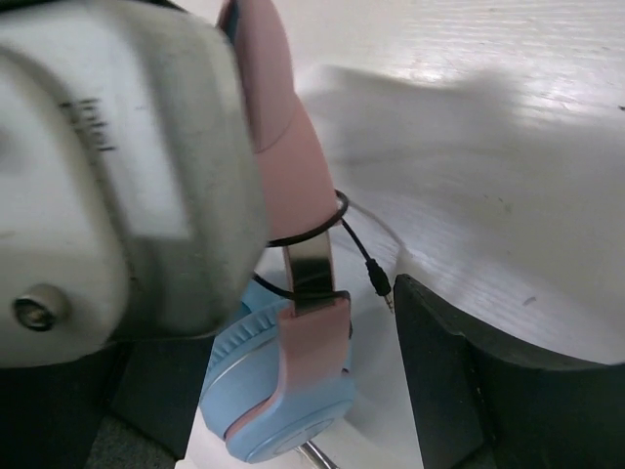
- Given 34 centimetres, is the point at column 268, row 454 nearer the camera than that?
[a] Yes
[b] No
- [a] Yes
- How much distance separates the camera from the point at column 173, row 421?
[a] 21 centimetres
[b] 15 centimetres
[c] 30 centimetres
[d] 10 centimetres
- [d] 10 centimetres
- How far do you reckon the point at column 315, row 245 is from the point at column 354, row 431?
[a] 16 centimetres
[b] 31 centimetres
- [a] 16 centimetres
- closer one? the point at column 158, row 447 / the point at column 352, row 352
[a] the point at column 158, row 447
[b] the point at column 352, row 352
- [a] the point at column 158, row 447
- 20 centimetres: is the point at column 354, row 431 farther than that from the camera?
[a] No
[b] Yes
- [b] Yes
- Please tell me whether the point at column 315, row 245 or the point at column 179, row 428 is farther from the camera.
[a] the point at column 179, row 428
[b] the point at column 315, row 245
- [b] the point at column 315, row 245
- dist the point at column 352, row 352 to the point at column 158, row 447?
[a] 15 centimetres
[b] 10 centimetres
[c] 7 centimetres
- [a] 15 centimetres
